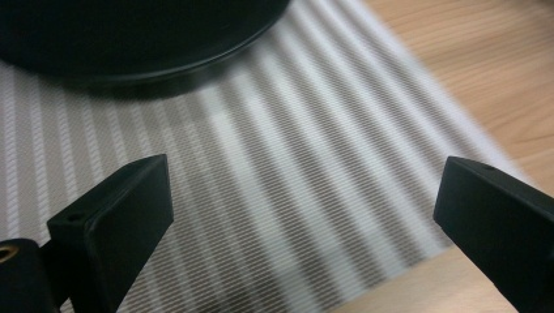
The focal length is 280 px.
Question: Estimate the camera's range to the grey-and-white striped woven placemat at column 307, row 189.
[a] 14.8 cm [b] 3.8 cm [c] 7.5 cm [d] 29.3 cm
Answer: [a]

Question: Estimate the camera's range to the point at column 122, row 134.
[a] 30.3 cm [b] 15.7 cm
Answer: [b]

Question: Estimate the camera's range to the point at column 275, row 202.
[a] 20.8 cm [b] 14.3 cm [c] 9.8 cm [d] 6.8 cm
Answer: [b]

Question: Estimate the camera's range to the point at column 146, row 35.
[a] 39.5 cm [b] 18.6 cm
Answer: [b]

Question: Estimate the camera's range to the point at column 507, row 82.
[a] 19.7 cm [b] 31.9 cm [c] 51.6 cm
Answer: [a]

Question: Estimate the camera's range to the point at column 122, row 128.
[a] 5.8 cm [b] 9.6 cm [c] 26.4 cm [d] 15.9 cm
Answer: [d]

